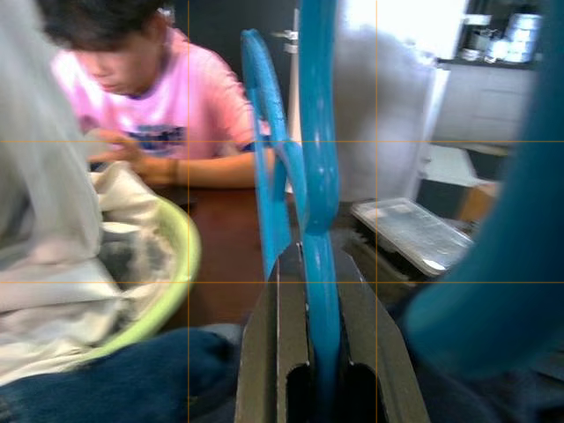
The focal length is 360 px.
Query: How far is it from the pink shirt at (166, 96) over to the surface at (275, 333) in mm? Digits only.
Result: 753
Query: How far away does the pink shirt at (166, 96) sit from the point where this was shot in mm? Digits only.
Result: 741
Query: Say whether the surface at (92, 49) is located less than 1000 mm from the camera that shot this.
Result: yes
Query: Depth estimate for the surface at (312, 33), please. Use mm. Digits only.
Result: 65
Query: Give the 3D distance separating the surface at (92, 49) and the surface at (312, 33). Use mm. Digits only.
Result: 625
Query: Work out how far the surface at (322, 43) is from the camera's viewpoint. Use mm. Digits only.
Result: 65
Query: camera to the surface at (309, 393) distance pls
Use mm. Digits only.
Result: 66
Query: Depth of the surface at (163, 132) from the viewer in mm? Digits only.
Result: 778
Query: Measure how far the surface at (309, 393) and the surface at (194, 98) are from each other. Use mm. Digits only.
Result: 733
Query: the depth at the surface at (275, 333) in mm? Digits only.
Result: 69
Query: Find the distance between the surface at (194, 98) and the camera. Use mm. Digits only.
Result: 731
